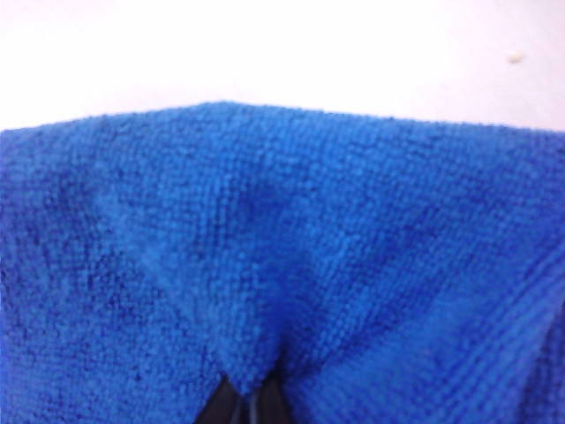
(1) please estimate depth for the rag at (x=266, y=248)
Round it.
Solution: 8 cm.
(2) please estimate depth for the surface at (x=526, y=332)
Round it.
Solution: 8 cm.
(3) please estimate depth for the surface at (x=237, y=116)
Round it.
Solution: 8 cm.
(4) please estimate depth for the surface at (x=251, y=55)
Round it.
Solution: 11 cm.
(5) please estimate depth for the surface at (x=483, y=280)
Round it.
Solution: 8 cm.
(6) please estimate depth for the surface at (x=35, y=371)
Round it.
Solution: 10 cm.
